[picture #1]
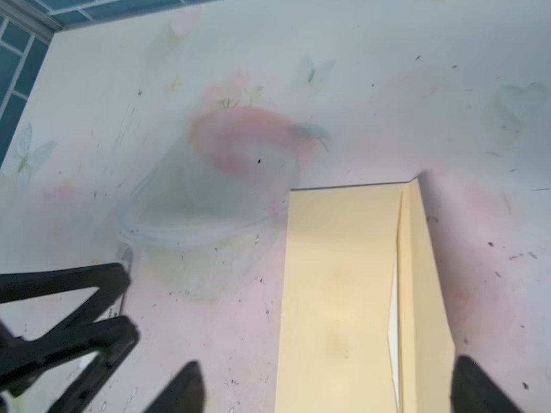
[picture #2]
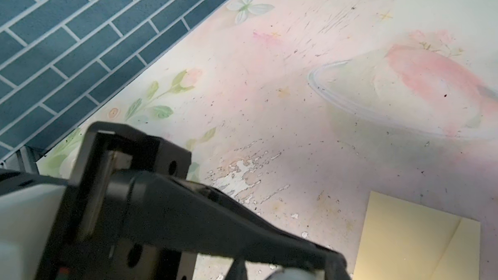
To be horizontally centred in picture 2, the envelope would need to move left.
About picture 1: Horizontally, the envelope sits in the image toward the right.
